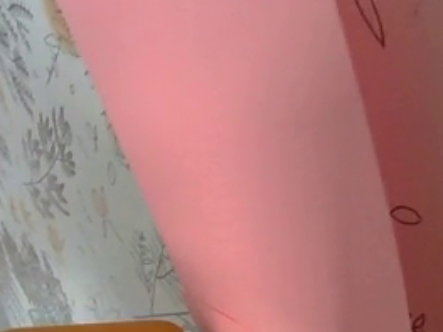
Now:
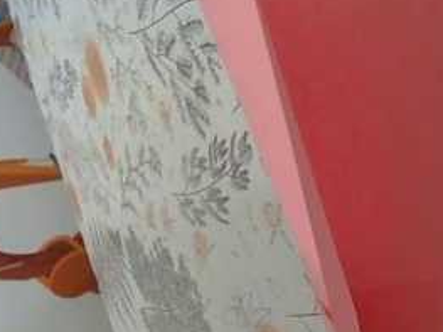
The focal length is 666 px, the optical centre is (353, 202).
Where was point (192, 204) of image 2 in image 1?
[40, 195]
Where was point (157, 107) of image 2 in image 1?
out of view
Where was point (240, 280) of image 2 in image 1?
[90, 278]
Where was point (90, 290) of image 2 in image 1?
out of view
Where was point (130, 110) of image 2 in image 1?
out of view
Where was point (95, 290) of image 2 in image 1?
out of view
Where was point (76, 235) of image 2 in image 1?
out of view
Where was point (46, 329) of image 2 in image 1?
out of view
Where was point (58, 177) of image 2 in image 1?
out of view
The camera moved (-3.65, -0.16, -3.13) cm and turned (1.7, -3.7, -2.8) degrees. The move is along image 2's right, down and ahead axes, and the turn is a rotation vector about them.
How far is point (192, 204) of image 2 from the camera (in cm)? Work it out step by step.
Match in image 1: (40, 195)
Lens distortion: small
Corrected for the turn = (40, 195) rotated by (-1.7, 3.7, 2.8) degrees = (91, 201)
Disparity in x = 91 - 192 = -101 px
Pixels from centre = 91 - 353 = -262 px
Depth = (focal length × move right - pixels from centre × move ahead) / disparity = (666 × (-3.65) - (-262) × (-3.13)) / (-101) = (-2430.9 - 820.06) / (-101) = -3250.96 / (-101) = 32.2 cm
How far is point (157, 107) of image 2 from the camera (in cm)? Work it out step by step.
Match in image 1: out of view, so can't triangulate
Depth ≈ 31.6 cm
